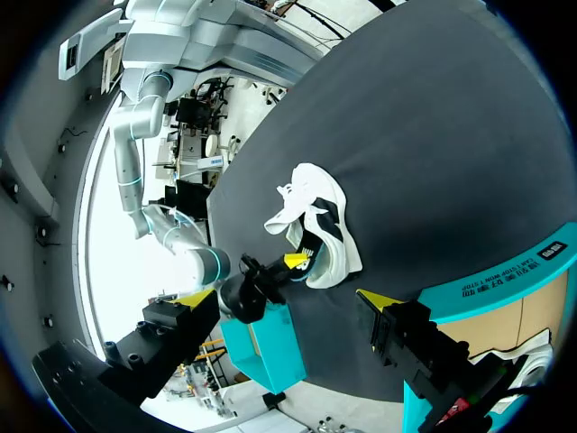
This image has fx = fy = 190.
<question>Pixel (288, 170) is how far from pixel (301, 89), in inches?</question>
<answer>10.7in</answer>
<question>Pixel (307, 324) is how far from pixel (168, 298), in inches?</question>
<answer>102.4in</answer>
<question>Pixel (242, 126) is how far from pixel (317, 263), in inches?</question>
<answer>103.4in</answer>
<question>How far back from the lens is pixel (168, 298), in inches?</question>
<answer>87.0in</answer>
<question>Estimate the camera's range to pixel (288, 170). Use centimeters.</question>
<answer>55.3cm</answer>
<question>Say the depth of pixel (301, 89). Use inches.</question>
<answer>19.4in</answer>
